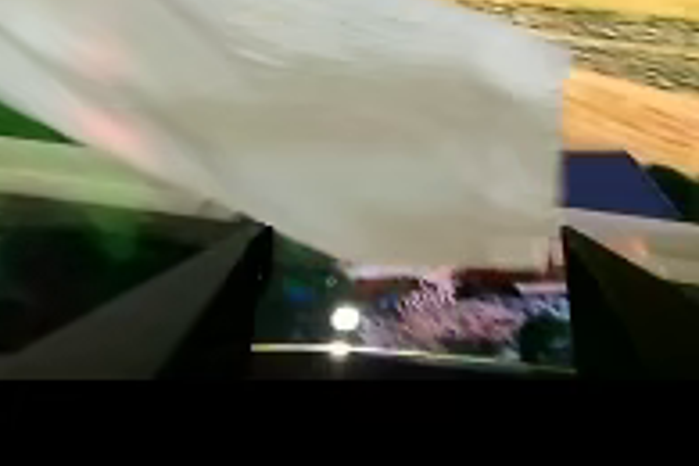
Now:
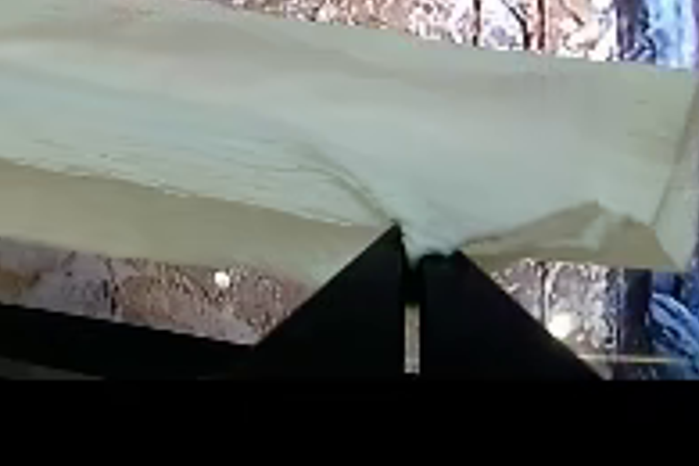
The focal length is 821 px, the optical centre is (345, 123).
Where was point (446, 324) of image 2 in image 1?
on the gripper
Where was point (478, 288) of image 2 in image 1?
on the gripper
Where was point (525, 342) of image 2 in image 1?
on the gripper
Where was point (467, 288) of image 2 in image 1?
on the gripper
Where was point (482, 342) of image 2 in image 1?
on the gripper
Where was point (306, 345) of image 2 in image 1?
on the gripper
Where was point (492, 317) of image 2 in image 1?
on the gripper
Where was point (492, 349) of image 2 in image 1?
on the gripper
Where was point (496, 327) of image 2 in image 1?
on the gripper
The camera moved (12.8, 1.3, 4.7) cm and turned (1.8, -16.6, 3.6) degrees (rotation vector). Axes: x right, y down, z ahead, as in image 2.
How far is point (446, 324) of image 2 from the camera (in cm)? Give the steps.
Match in image 1: it moves with the camera, so can't triangulate
Estimated depth ≈ 12.1 cm
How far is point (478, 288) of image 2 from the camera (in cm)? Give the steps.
Match in image 1: it moves with the camera, so can't triangulate
Estimated depth ≈ 13.2 cm
